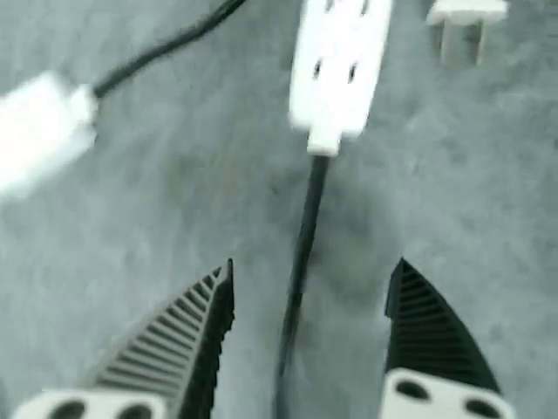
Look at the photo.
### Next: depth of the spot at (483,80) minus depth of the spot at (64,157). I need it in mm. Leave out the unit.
-33

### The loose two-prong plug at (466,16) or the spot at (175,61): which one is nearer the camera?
loose two-prong plug at (466,16)

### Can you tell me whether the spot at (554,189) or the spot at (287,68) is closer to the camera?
spot at (554,189)

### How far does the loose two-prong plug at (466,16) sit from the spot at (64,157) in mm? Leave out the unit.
177

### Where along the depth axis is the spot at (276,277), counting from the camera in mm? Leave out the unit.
161

